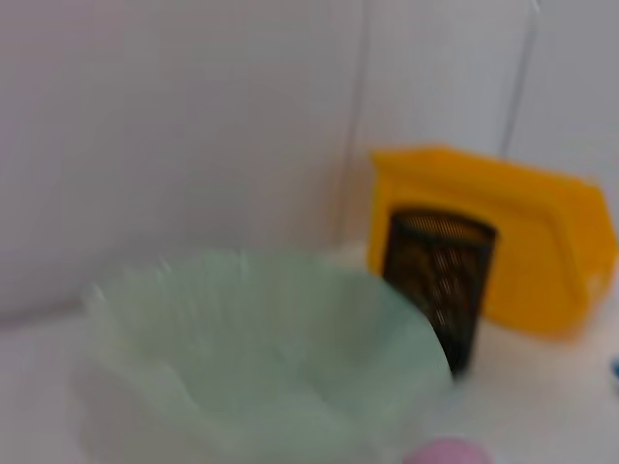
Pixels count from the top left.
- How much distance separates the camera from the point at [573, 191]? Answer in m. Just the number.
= 0.587
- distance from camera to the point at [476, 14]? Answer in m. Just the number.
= 0.757
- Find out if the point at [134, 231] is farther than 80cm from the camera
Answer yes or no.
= No.
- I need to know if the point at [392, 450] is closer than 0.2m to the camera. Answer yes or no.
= No.
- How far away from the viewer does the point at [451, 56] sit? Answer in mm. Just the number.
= 739
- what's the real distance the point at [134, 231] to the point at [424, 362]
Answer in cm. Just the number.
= 24.9
